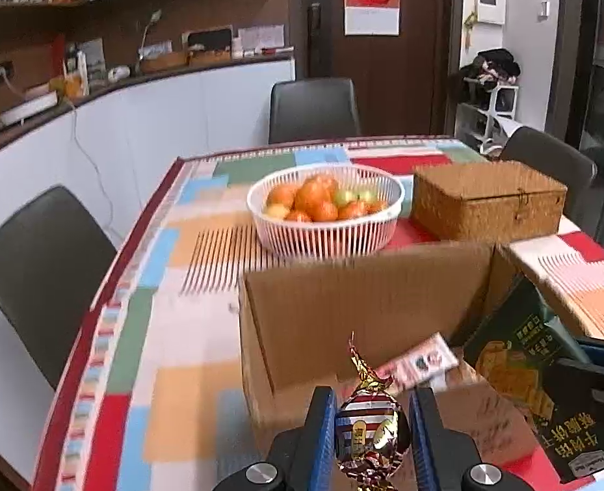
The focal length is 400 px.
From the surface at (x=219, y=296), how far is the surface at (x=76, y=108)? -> ~131.3 cm
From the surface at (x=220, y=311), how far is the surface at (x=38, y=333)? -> ~46.1 cm
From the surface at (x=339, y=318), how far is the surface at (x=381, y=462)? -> ~25.0 cm
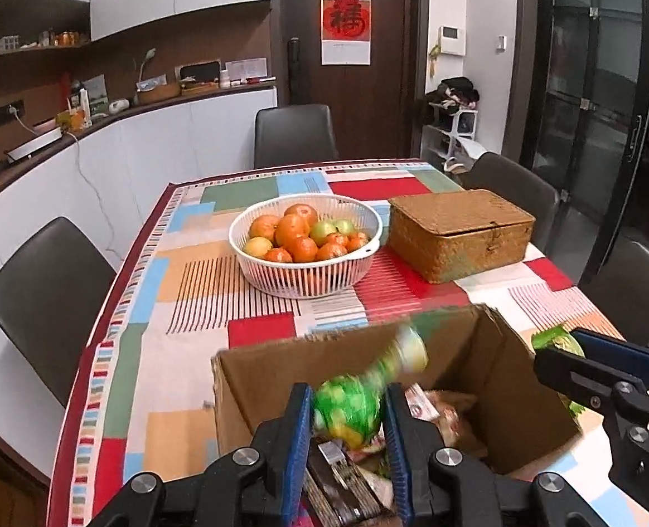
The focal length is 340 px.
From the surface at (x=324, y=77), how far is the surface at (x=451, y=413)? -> ~230.5 cm
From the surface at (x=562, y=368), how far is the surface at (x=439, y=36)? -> ~244.2 cm
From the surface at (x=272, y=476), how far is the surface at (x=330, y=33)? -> ~245.8 cm
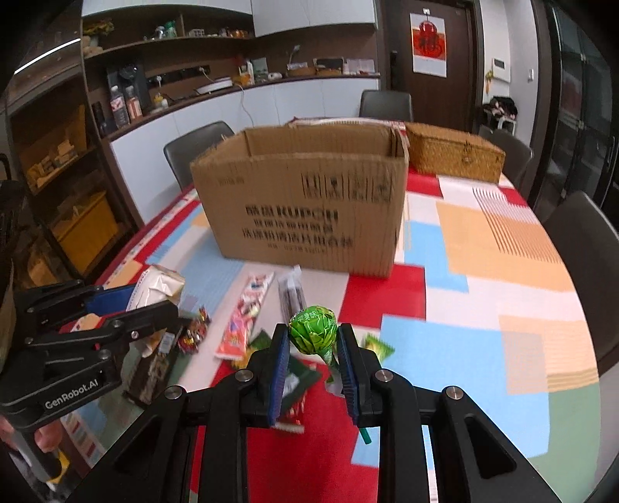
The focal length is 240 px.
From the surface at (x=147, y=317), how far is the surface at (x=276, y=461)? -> ~15.5 cm
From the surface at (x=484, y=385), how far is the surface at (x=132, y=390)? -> ~37.1 cm
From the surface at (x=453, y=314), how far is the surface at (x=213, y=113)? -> ~152.4 cm
